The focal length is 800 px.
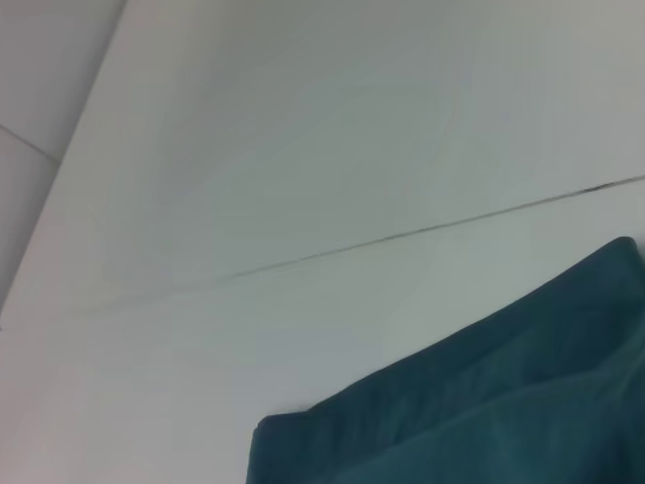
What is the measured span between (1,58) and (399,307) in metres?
0.716

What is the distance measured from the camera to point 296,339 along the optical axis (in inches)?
20.95

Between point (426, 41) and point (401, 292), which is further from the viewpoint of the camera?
point (426, 41)

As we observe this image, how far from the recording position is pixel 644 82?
1.435ft

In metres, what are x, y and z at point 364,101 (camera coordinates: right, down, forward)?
(0.032, -0.108, 0.618)

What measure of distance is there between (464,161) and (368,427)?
17.7cm

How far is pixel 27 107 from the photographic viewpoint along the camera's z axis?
100.4 centimetres

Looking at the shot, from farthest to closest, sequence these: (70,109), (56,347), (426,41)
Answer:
(70,109) > (56,347) > (426,41)

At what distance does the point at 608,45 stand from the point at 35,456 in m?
0.556

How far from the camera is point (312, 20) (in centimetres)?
74.0

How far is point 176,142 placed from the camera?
812 millimetres

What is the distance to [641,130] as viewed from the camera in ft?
1.387

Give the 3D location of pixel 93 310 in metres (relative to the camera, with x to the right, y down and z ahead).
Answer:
(-0.213, 0.064, 0.755)

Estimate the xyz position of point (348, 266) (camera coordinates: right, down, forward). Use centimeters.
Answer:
(1.7, 1.6, 53.3)

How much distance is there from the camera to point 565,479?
333mm

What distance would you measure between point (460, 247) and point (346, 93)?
0.218 meters

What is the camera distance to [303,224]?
0.593 m

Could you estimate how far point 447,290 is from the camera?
0.461 meters

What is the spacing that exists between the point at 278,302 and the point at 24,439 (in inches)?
12.22

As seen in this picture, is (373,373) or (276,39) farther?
(276,39)

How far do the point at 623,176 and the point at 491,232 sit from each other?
0.079 metres

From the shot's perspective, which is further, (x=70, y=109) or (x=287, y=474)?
(x=70, y=109)

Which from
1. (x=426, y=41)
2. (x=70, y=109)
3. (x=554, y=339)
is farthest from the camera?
(x=70, y=109)
